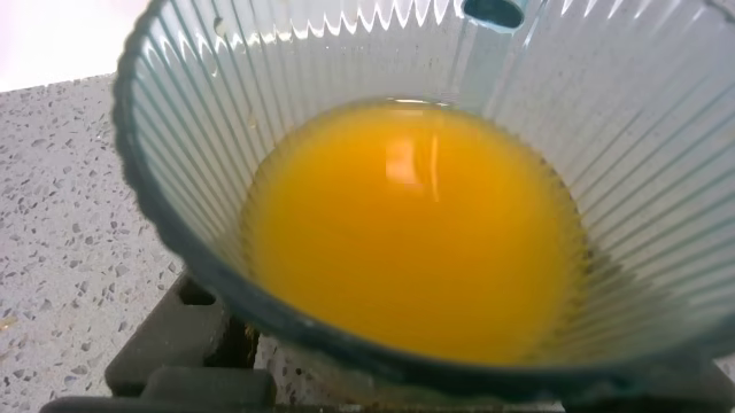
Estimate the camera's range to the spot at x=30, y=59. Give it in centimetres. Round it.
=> 19 centimetres.
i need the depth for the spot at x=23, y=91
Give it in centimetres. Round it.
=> 19 centimetres.
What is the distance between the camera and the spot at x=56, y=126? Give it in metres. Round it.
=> 0.18 metres.
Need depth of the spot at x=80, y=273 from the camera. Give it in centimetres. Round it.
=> 14 centimetres.
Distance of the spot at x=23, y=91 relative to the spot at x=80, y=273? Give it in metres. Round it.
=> 0.12 metres.
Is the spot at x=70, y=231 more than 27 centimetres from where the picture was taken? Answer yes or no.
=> No.
